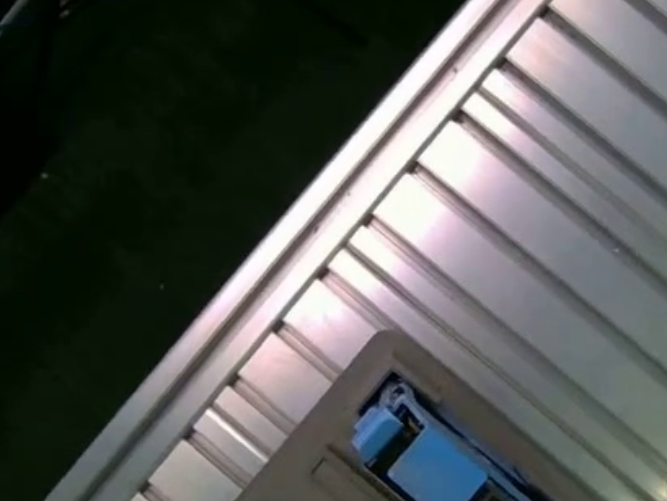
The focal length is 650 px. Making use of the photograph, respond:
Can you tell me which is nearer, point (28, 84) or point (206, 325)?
point (206, 325)

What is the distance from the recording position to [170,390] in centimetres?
37.4

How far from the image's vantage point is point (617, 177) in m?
0.36

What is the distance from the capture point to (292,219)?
0.38 m

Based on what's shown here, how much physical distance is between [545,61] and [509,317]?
150mm

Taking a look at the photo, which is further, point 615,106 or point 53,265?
point 53,265

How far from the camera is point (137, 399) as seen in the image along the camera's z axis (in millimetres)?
375

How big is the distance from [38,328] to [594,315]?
112.3cm

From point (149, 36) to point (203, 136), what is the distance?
217 millimetres

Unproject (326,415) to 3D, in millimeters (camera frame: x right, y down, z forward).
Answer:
(-3, 92, 355)

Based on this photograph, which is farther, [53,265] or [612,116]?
[53,265]

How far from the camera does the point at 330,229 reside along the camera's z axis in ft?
1.23

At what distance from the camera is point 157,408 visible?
0.38 m

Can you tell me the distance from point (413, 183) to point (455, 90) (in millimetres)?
59

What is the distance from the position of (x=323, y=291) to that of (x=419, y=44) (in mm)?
936

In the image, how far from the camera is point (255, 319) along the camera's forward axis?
374 millimetres

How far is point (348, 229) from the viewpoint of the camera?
1.224 feet

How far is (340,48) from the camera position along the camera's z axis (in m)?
1.22

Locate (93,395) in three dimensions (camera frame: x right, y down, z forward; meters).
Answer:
(-0.434, 0.266, 1.206)

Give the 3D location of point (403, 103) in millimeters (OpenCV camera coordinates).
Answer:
(41, -84, 376)

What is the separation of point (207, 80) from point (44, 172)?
347 mm
